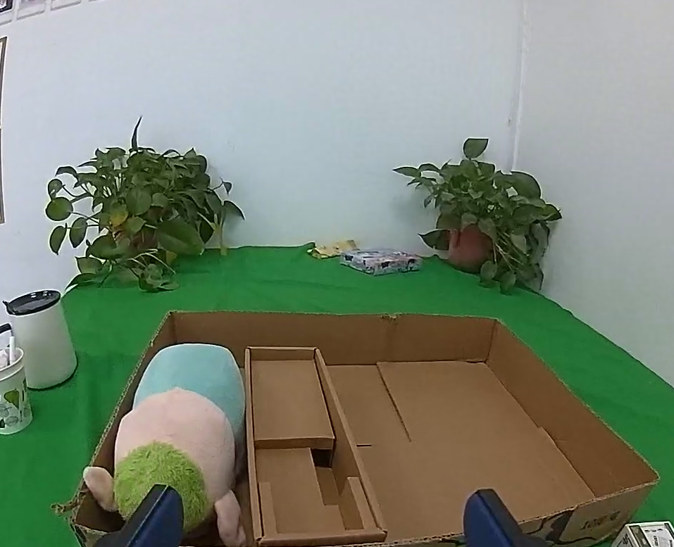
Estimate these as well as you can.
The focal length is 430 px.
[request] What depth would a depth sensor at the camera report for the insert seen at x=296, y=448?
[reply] 332 mm.
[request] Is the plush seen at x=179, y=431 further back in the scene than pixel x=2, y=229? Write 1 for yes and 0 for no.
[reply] 0
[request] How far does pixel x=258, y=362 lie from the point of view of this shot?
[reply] 437 mm.
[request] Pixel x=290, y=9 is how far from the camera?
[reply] 1099 mm.
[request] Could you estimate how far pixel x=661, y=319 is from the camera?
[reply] 688 mm.
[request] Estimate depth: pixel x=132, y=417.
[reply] 257 mm.
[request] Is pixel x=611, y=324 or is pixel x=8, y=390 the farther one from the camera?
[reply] Pixel x=611, y=324.
